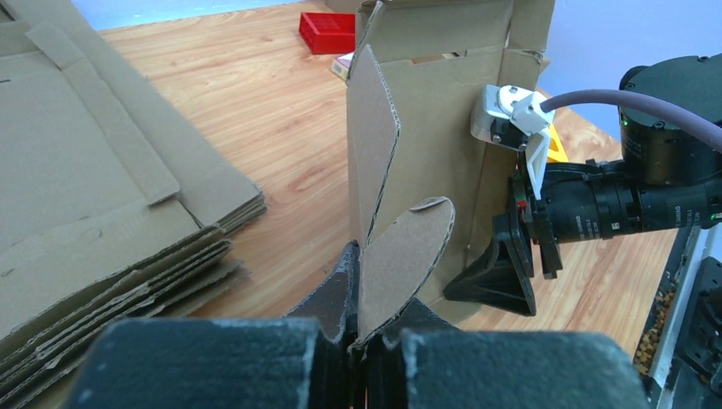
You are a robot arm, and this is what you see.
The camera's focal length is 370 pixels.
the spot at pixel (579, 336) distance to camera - 1.3 inches
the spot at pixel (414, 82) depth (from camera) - 9.6 inches
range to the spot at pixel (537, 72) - 10.3 inches
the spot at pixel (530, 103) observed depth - 9.4 inches
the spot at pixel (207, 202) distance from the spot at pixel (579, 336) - 12.5 inches
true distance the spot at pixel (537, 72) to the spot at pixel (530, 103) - 1.6 inches
